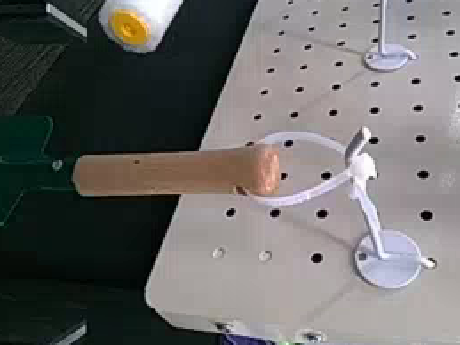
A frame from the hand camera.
In camera coordinates, the wooden handle @ (x=237, y=169) has a depth of 14 centimeters.
